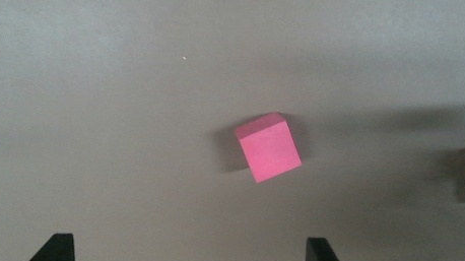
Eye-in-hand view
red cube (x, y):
(268, 146)
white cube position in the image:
no white cube visible
